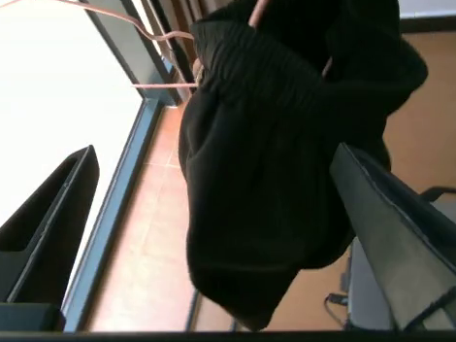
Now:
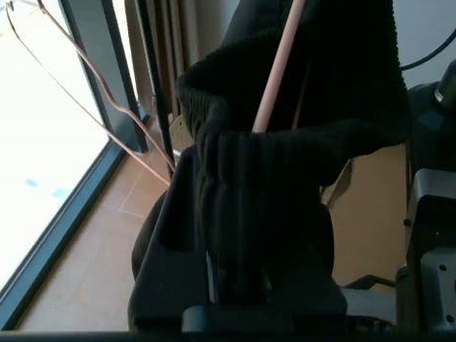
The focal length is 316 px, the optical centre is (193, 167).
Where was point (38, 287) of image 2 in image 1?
[111, 246]
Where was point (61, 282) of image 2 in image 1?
[130, 239]
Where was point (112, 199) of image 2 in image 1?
[158, 156]
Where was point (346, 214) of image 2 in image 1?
[403, 126]
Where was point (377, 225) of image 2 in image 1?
[440, 132]
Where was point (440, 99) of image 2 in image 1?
out of view
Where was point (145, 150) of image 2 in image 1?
[178, 103]
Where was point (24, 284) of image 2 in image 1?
[99, 245]
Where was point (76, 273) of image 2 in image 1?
[140, 229]
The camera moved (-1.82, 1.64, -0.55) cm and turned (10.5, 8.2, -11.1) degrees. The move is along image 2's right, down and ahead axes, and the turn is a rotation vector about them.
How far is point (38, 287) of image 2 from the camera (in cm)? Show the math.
Same point in image 1: (111, 246)
Lens distortion: small
Without the rotation = (111, 246) rotated by (-10.5, -8.2, 11.1) degrees = (32, 293)
Shift in x = 32 − 38 = -6 px, too small to triangulate
Depth by eye ≈ 127.7 cm
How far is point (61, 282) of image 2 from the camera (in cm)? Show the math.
Same point in image 1: (130, 239)
Lens distortion: small
Without the rotation = (130, 239) rotated by (-10.5, -8.2, 11.1) degrees = (56, 288)
Shift in y = 288 − 282 = 6 px, too small to triangulate
Depth by eye ≈ 128.6 cm
